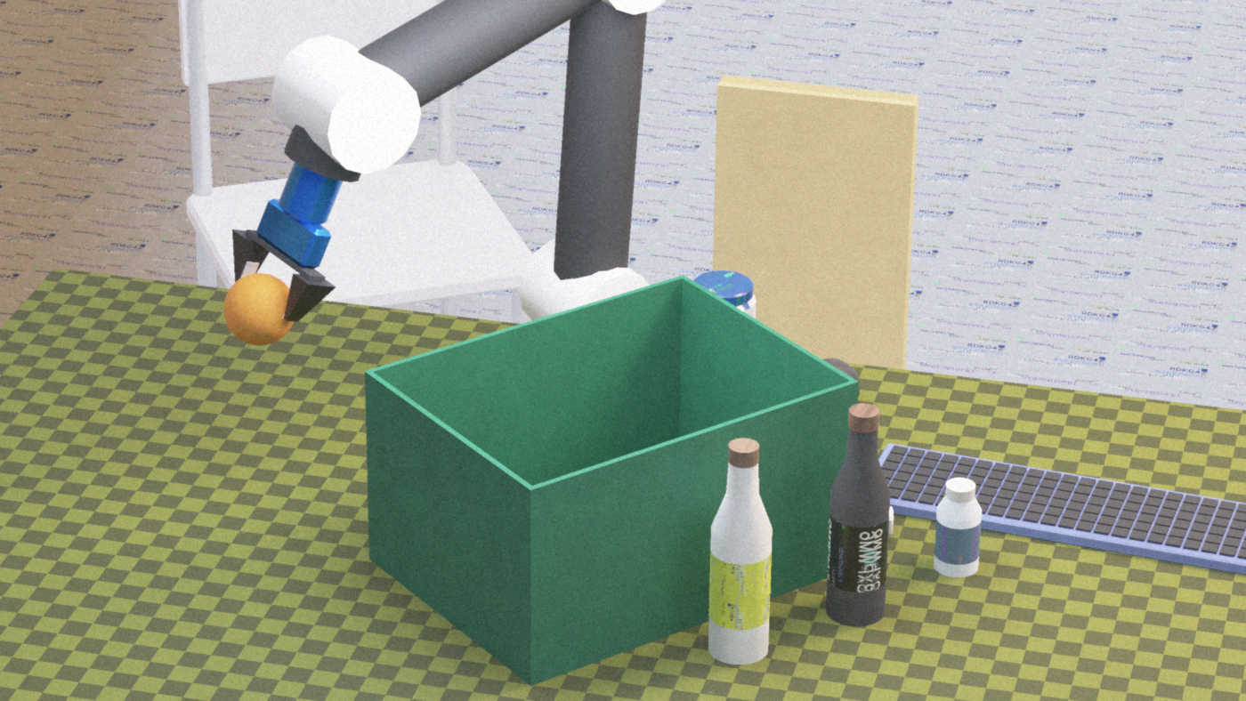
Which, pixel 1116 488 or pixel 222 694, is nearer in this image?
pixel 222 694

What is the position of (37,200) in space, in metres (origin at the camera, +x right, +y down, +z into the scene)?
(-1.043, -0.267, 6.636)

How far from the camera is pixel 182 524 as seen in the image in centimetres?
393.3

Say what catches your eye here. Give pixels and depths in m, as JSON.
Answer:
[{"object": "bottle", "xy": [958, 530], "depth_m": 3.825}]

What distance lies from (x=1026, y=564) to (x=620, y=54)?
0.702 meters

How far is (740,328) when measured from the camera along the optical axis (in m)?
3.906

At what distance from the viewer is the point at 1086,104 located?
23.203 feet

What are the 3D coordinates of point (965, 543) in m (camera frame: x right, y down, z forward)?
(0.352, 0.199, 3.833)

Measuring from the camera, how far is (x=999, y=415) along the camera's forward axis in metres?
4.170

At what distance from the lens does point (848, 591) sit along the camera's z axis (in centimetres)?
374.4

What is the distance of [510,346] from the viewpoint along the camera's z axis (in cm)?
386.7

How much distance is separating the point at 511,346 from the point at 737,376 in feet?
0.813

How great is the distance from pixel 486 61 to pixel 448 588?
57.0cm

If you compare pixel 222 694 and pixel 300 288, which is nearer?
pixel 222 694

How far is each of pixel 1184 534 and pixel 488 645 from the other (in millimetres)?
755

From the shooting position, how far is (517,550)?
11.832 feet

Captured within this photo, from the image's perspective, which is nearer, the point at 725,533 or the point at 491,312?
the point at 725,533

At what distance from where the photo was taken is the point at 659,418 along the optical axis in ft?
13.226
